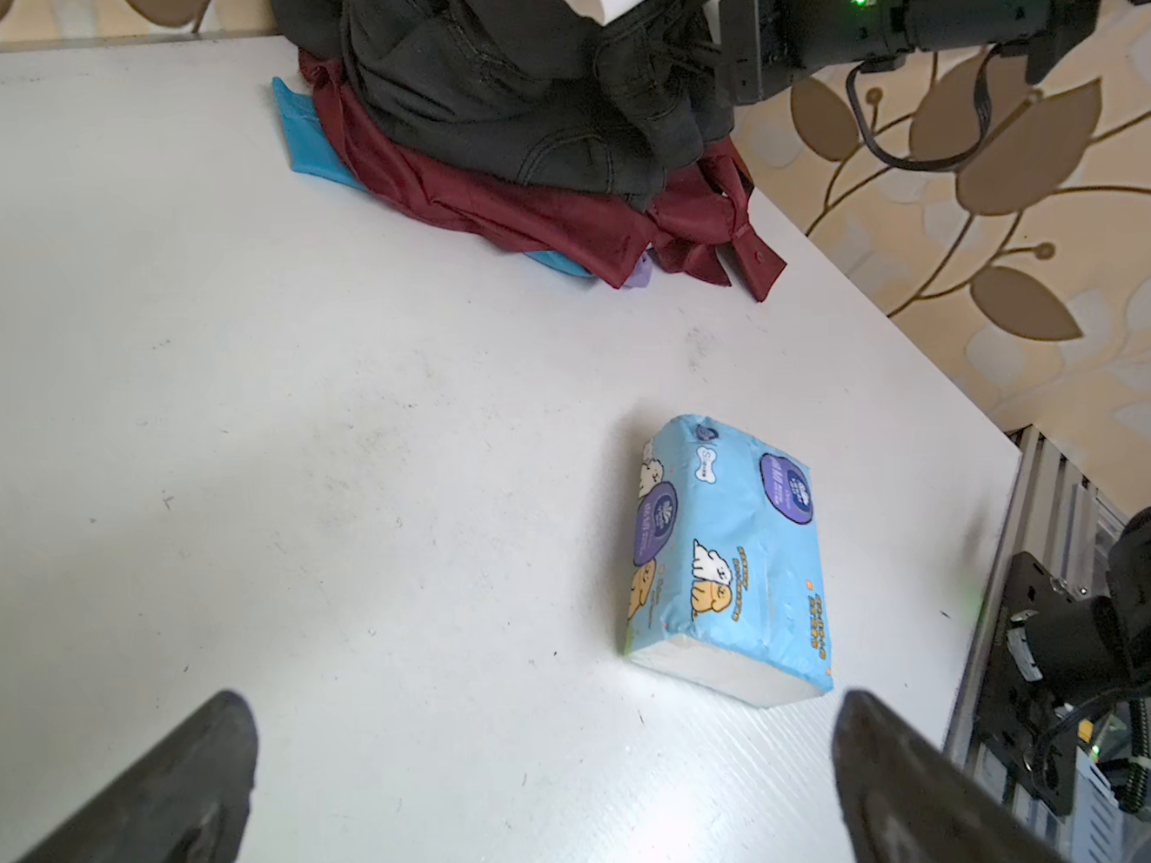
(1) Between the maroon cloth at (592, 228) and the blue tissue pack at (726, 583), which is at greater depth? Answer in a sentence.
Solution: The maroon cloth is more distant.
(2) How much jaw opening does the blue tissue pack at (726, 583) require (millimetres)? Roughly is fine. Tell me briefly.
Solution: About 106 mm, judging by the image.
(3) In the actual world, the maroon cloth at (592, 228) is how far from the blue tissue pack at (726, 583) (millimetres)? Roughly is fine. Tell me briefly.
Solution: About 286 mm apart.
